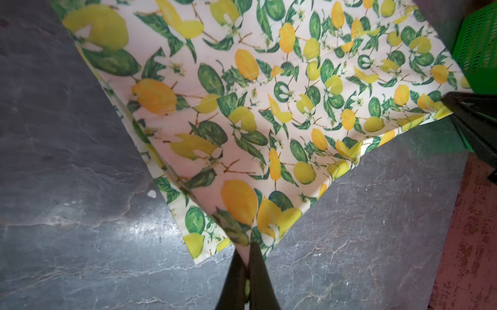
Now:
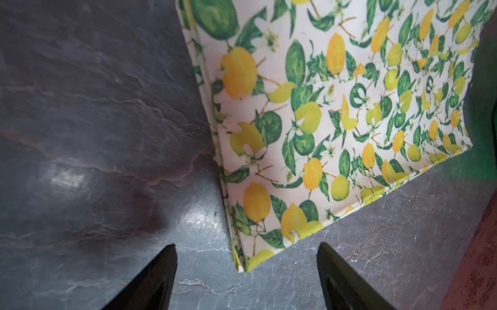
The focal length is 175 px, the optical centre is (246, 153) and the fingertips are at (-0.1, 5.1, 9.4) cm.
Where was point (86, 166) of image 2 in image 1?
[34, 224]
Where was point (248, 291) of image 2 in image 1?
[208, 299]
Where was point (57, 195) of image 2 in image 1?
[11, 251]
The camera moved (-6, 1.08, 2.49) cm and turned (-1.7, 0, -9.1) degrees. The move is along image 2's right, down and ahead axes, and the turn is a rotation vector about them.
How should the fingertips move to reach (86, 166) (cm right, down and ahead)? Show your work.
In image 1: (34, 224)
Lens distortion: small
Without the rotation = (34, 224) rotated by (1.7, 0, 9.1) degrees = (28, 184)
Shift in x = 28 - 86 = -58 px
Pixels from centre = 28 - 246 = -218 px
Depth = (focal length × move right - pixels from centre × move ahead) / shift = (175 × (-6) - (-218) × 2.49) / (-58) = (-1050 - (-542.82)) / (-58) = -507.18 / (-58) = 8.7 cm
Right of the camera = (x - centre x) × depth / focal length = (86 - 246) × 8.7 / 175 = -8.0 cm
Down from the camera = (y - centre y) × depth / focal length = (166 - 153) × 8.7 / 175 = 0.6 cm
From the fingertips = (right, down, depth) - fingertips = (-8.0, 0.6, 8.7) - (-0.1, 5.1, 9.4) = (-7.9, -4.5, -0.7) cm
Is that point where the fingertips would close? no
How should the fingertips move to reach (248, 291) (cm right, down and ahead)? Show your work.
In image 1: (208, 299)
Lens distortion: small
Without the rotation = (208, 299) rotated by (1.7, 0, 9.1) degrees = (187, 283)
Shift in x = 187 - 248 = -61 px
Pixels from centre = 187 - 246 = -59 px
Depth = (focal length × move right - pixels from centre × move ahead) / shift = (175 × (-6) - (-59) × 2.49) / (-61) = (-1050 - (-146.91)) / (-61) = -903.09 / (-61) = 14.8 cm
Right of the camera ≈ 0.2 cm
Down from the camera ≈ 10.9 cm
From the fingertips = (right, down, depth) - fingertips = (0.2, 10.9, 14.8) - (-0.1, 5.1, 9.4) = (0.3, 5.8, 5.4) cm
Is that point where the fingertips would close? no
